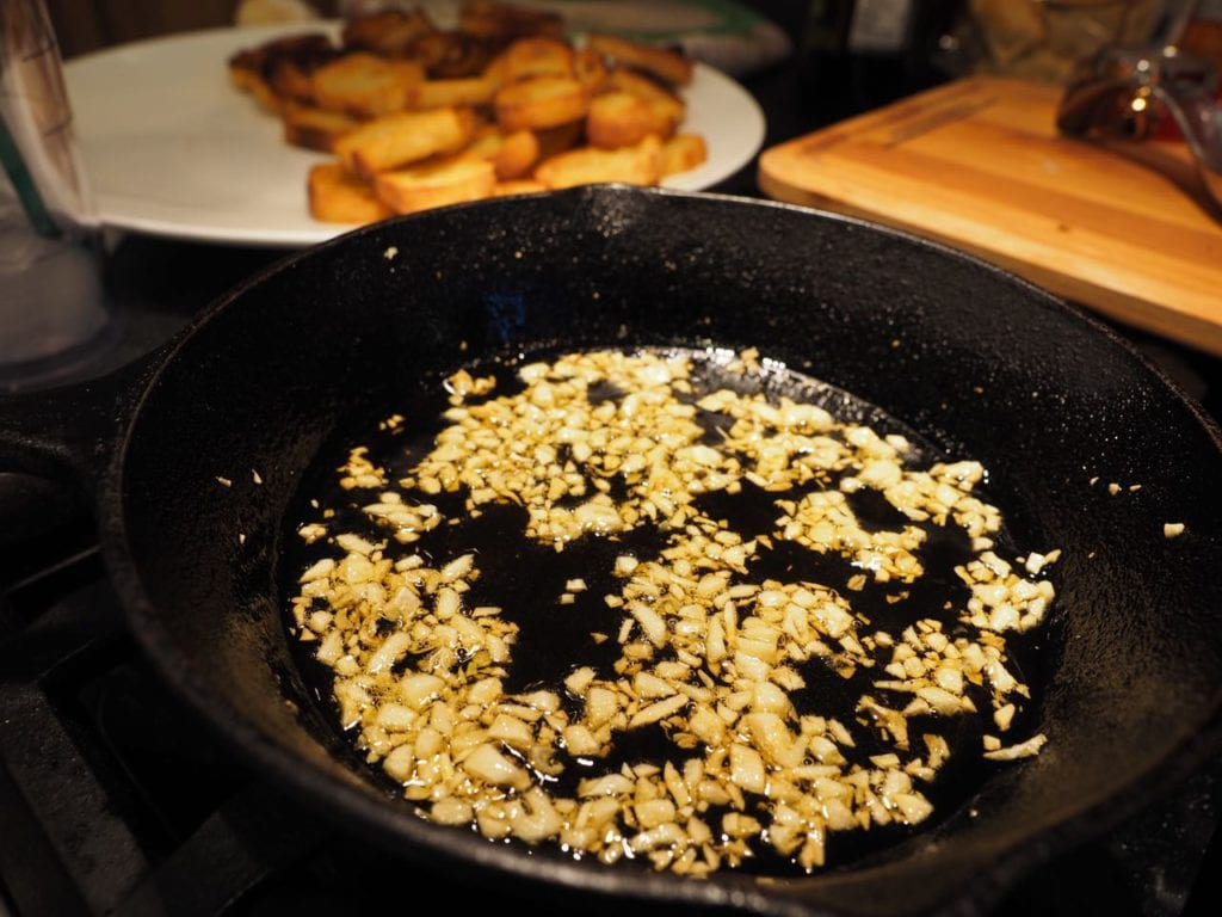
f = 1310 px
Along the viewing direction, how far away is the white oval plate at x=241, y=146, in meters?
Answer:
About 0.602 m
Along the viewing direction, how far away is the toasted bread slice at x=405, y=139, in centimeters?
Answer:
About 53.5 cm
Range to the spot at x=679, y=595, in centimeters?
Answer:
About 40.4 cm
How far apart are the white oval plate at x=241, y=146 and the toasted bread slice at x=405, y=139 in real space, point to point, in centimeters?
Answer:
About 11.0 cm
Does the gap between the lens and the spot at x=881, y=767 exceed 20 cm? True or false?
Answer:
True
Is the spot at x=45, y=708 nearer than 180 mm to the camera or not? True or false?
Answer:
False
